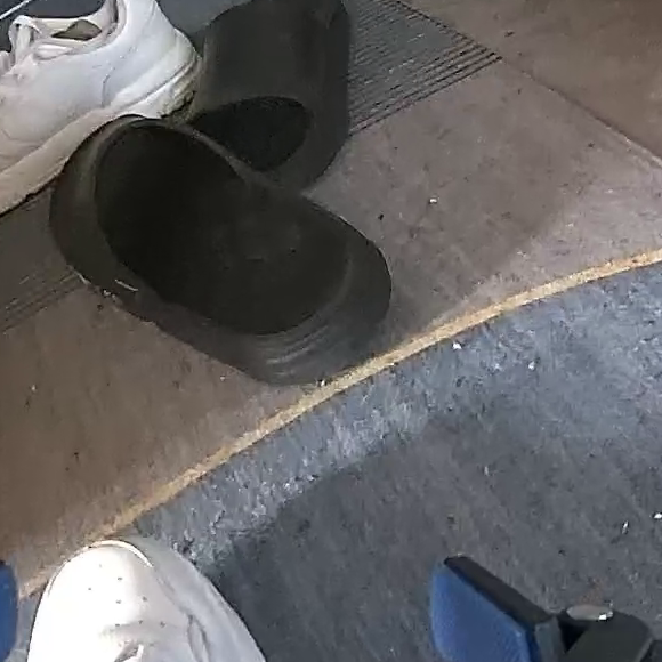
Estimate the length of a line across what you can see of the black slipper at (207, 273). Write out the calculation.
Actual size ~ 10.3 cm
Edge pixels: (171, 332), (265, 180)
Size in pixels = sqrt((265 - 171)**2 + (332 - 180)**2) = 179 px
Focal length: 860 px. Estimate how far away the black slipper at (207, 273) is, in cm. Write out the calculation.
Depth = focal length * actual size / size in pixels = 860 * 10.3 / 179 = 49.5 cm
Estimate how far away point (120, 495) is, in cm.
44.2
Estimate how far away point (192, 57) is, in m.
0.685
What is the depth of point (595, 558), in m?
0.322
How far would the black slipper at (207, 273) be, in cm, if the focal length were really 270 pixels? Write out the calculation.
Depth = focal length * actual size / size in pixels = 270 * 10.3 / 179 = 15.5 cm
